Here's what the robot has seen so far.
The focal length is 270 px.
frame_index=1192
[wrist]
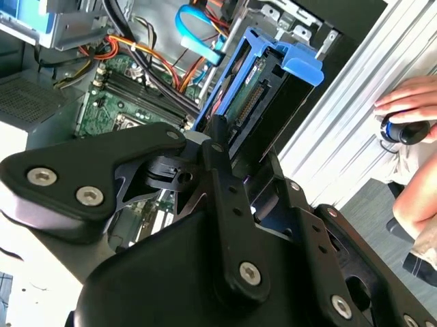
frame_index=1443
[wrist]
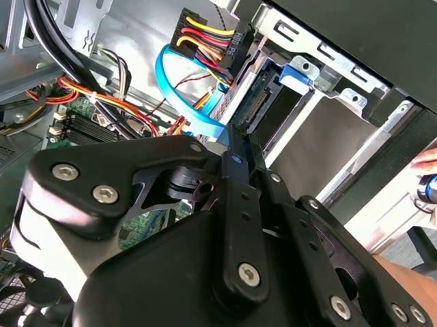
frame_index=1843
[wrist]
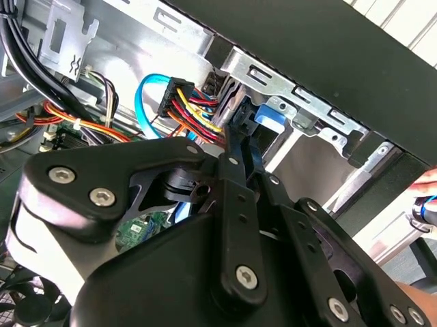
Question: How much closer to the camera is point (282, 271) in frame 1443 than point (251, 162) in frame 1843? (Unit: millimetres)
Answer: 57 mm

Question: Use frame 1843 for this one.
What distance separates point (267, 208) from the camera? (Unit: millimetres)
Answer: 110 mm

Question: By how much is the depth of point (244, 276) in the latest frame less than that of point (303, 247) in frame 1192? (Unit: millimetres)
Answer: 22 mm

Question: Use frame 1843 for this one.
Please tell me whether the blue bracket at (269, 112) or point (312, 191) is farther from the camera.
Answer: point (312, 191)

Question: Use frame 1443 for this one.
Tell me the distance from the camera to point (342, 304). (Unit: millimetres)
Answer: 66 mm

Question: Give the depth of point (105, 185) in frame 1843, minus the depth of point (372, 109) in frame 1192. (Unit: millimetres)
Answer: -372 mm

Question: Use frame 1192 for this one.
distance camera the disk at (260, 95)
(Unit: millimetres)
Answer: 133 mm

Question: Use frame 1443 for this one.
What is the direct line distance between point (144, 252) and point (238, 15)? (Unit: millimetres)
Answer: 112 mm

